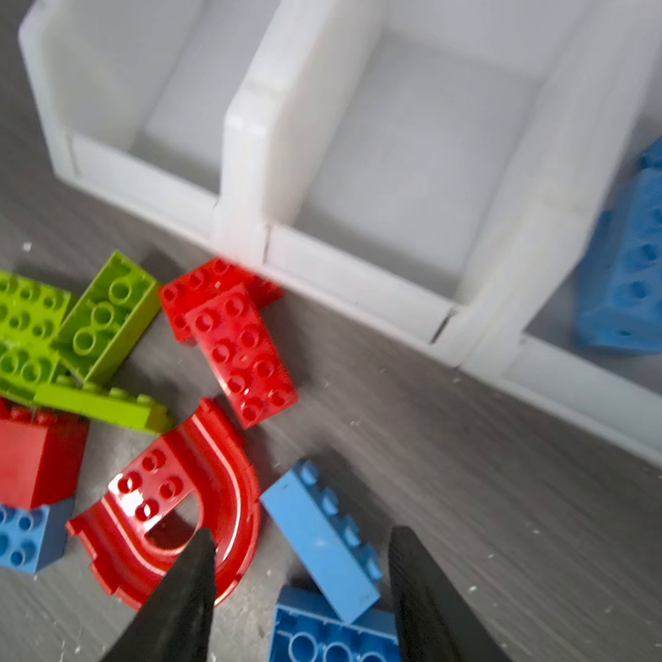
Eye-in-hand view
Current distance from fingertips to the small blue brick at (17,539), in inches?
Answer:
Roughly 7.4 in.
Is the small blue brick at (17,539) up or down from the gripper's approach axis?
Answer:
Down.
